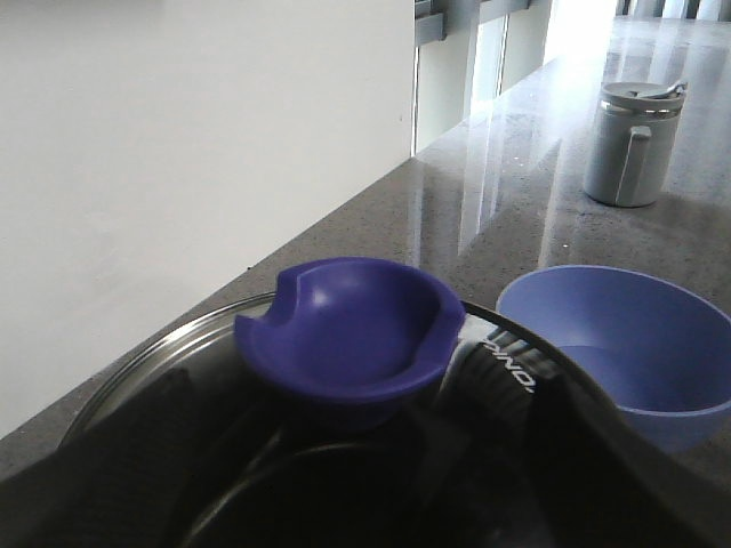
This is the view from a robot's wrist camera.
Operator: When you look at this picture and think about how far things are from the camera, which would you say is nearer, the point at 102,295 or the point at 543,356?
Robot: The nearer one is the point at 543,356.
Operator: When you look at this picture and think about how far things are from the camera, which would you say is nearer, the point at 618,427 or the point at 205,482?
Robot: The nearer one is the point at 618,427.
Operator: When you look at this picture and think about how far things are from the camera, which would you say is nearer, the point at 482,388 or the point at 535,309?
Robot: The nearer one is the point at 482,388.
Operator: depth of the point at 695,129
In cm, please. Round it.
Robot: Maybe 89 centimetres.
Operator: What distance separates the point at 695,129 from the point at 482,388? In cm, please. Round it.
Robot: It comes to 89 centimetres.
